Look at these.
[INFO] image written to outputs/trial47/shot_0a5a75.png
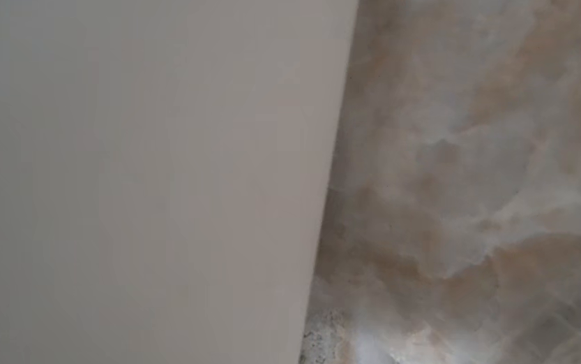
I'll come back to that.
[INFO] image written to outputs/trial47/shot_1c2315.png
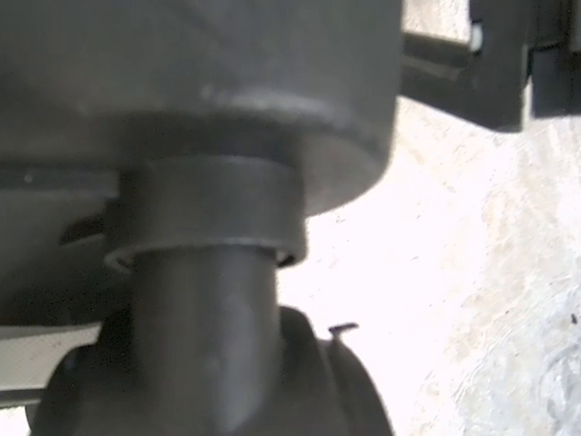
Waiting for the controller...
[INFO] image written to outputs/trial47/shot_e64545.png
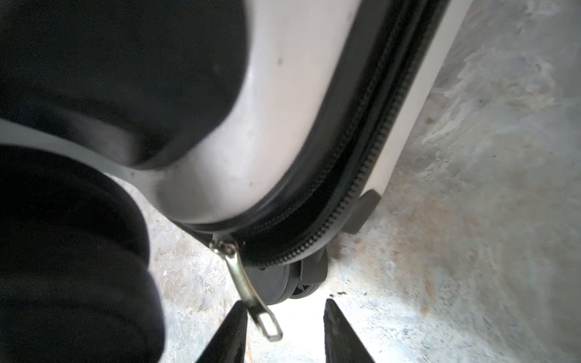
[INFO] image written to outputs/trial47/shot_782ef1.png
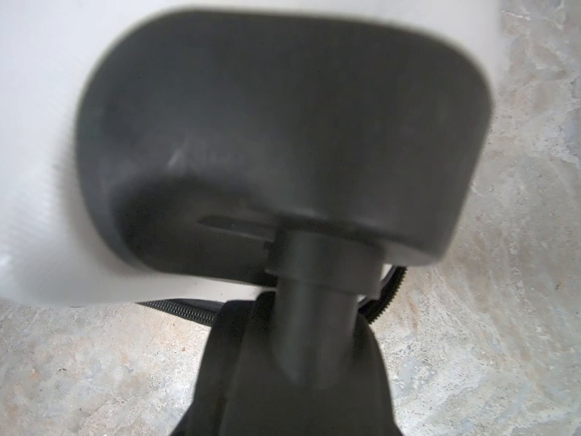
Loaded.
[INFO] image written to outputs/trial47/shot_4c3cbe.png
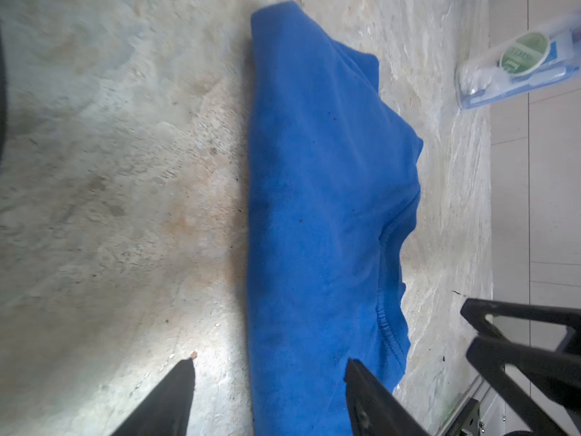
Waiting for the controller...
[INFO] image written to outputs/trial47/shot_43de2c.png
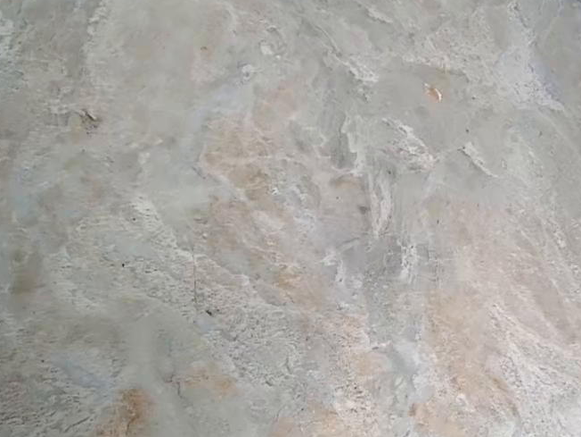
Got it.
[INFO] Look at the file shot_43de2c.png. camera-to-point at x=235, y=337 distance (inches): 9.8
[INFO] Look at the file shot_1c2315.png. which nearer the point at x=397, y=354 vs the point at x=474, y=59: point at x=474, y=59
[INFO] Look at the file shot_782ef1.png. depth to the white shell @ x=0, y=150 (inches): 1.9
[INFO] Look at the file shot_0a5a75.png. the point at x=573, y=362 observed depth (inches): 3.3
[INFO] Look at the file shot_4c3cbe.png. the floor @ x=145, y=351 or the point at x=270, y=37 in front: floor @ x=145, y=351
